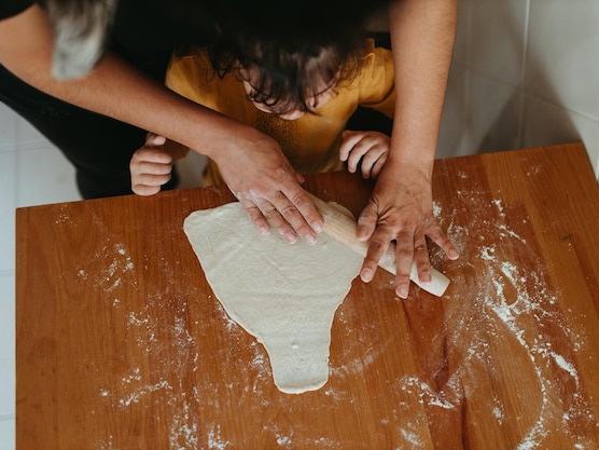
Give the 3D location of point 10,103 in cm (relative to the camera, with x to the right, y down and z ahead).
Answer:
(-49, -21, 105)

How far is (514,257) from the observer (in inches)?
34.5

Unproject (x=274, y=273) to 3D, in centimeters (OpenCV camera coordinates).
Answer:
(-4, 7, 88)

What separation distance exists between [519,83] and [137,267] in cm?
75

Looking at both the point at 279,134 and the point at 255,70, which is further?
the point at 279,134

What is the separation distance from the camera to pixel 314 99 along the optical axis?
2.69 feet

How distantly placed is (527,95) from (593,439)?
61cm

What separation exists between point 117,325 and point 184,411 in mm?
151

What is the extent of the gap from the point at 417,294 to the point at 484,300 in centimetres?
9

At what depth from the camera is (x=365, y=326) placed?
0.83 meters

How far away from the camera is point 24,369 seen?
2.65 feet

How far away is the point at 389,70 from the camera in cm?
105

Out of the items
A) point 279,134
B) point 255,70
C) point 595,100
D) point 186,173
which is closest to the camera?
point 255,70

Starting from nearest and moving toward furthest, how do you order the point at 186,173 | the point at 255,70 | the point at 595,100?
the point at 255,70
the point at 595,100
the point at 186,173

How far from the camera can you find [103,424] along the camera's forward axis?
0.77 metres

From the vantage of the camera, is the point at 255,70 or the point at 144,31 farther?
the point at 144,31

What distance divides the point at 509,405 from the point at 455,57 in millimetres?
881

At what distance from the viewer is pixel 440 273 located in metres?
0.86

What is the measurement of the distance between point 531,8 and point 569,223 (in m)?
0.38

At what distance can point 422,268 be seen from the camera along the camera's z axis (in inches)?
33.2

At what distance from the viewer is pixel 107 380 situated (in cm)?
80

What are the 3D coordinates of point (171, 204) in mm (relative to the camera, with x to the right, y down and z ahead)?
(-191, -31, 925)

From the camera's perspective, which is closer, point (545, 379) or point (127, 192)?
point (545, 379)
